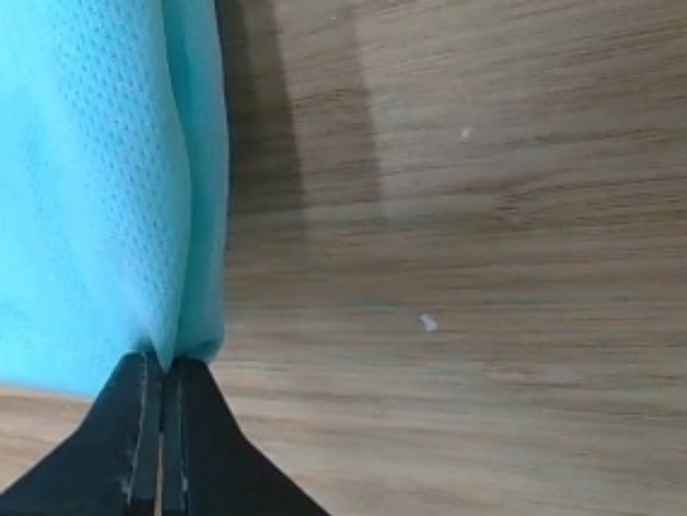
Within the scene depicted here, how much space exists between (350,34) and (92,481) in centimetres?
7.8

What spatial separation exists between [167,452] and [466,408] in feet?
0.198

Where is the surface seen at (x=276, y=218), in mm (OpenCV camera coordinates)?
(-12, -7, 159)

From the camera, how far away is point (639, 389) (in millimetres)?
137

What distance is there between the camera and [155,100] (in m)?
0.135

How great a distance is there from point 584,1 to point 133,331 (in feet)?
0.264

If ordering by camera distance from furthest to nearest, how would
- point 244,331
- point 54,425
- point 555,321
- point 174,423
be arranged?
1. point 54,425
2. point 244,331
3. point 555,321
4. point 174,423

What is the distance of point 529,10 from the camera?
12.7 cm

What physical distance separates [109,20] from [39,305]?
2.47 inches

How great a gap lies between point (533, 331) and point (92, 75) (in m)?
0.074

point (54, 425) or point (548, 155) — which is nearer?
point (548, 155)

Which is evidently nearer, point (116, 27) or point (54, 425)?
point (116, 27)

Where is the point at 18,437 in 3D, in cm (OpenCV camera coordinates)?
(-7.8, 4.3, 21.8)

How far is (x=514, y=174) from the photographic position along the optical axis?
0.136m

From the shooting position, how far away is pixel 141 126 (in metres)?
0.135

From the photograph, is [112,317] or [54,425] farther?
[54,425]

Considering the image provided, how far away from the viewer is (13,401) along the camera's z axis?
8.47 inches

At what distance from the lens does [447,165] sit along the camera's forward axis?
0.460ft

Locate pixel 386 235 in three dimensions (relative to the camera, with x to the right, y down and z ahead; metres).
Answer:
(0.006, -0.004, 0.149)

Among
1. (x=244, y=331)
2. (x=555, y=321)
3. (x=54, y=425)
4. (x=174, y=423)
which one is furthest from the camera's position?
(x=54, y=425)

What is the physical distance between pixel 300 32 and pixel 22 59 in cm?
4.6

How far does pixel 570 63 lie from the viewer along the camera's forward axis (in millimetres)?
127

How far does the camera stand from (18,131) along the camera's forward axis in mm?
162
